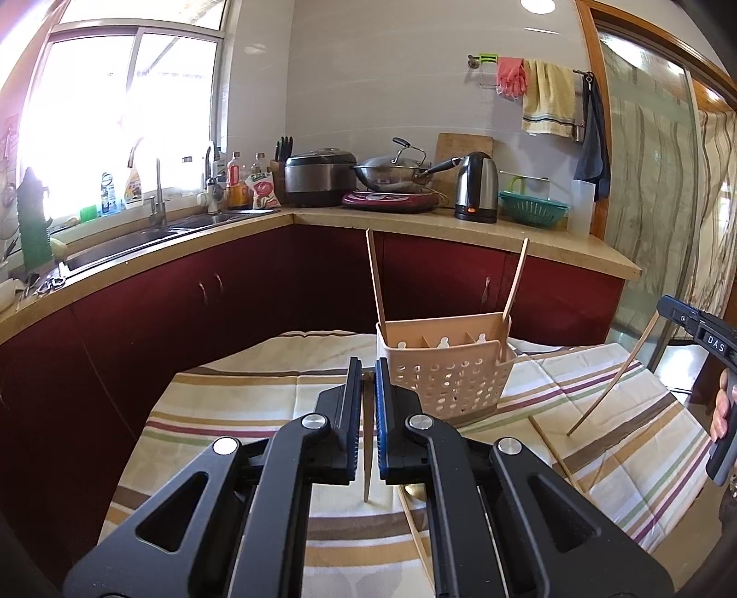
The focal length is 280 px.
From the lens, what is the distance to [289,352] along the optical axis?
0.538m

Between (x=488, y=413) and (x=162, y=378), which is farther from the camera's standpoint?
(x=162, y=378)

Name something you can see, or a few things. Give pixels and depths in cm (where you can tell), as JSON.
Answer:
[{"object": "red-fronted kitchen counter", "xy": [461, 230], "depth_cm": 71.4}, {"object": "striped tablecloth", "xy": [240, 405], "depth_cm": 37.9}, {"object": "beige perforated utensil basket", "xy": [447, 373], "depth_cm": 30.8}, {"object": "chopstick", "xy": [367, 460]}]

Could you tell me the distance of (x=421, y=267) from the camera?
81.1cm

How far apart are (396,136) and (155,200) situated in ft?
3.683

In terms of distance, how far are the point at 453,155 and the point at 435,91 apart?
34.5 centimetres

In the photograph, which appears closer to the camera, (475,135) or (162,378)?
(162,378)

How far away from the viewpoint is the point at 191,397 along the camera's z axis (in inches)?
14.79

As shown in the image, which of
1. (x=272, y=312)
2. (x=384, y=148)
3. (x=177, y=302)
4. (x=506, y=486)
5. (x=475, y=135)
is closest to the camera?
(x=506, y=486)

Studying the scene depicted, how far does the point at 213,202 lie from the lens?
42.78 inches

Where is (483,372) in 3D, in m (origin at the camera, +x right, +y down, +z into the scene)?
(0.140, 0.093, 0.320)

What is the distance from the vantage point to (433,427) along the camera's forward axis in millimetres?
74

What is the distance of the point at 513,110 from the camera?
930 mm

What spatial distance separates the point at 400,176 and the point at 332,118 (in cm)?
74.9

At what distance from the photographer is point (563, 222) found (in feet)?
3.050

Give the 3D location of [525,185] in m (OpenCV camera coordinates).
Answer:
(0.588, -0.419, 0.892)

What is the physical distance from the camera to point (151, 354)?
552mm

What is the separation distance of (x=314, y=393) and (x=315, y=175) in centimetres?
87.6
